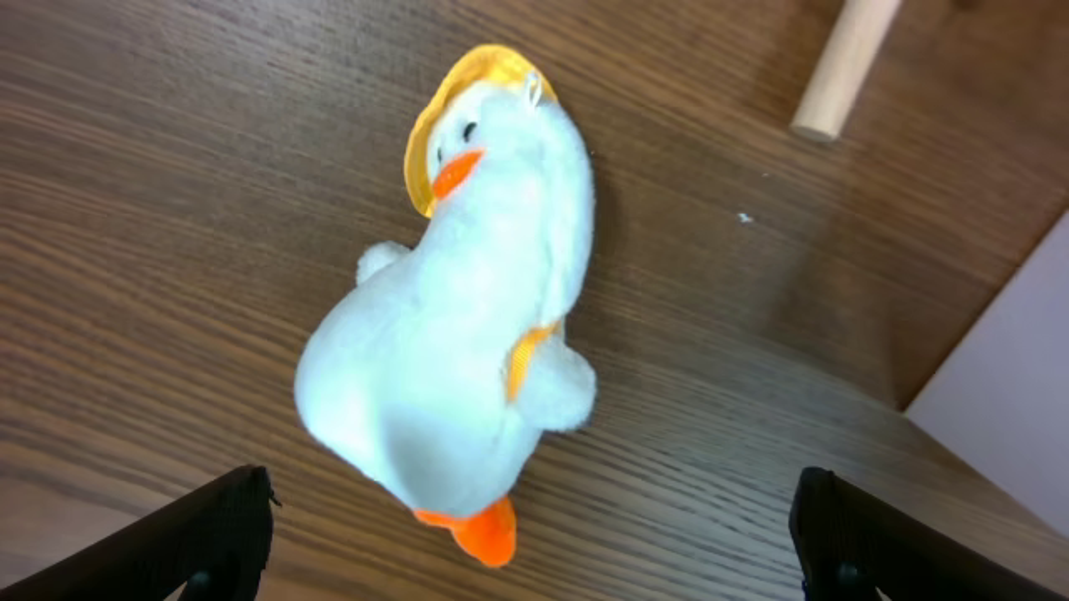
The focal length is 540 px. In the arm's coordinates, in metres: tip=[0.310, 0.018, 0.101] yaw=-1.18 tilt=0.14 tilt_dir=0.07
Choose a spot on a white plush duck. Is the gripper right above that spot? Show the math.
White plush duck: at (440, 369)
Going straight down, the gripper lands at: (524, 385)
Error right in the image ~ -0.021 m
Error up in the image ~ 0.003 m
Image right, in the arm's axes = (cos(yaw), sin(yaw)) = (cos(-1.18), sin(-1.18)) = (0.381, -0.925)
Image up, in the arm's axes = (-sin(yaw), cos(yaw)) = (0.925, 0.381)
Move = error right * image right + error up * image up = -0.021 * (0.381, -0.925) + 0.003 * (0.925, 0.381) = (-0.005, 0.021) m
Target = tip + move = (0.310, 0.018) + (-0.005, 0.021) = (0.305, 0.039) m
Distance to move = sqrt((-0.005)**2 + 0.021**2) = 0.022 m
Lined up (within 0.02 m)? 0.022 >= 0.02, so no
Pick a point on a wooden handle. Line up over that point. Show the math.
Wooden handle: at (844, 60)
Going straight down, the gripper lands at: (524, 385)
Error right in the image ~ 0.100 m
Error up in the image ~ 0.081 m
Image right, in the arm's axes = (cos(yaw), sin(yaw)) = (cos(-1.18), sin(-1.18)) = (0.381, -0.925)
Image up, in the arm's axes = (-sin(yaw), cos(yaw)) = (0.925, 0.381)
Move = error right * image right + error up * image up = 0.100 * (0.381, -0.925) + 0.081 * (0.925, 0.381) = (0.113, -0.062) m
Target = tip + move = (0.310, 0.018) + (0.113, -0.062) = (0.423, -0.044) m
Distance to move = sqrt(0.113**2 + (-0.062)**2) = 0.129 m
Lined up before moving (within 0.02 m)? 0.129 >= 0.02, so no
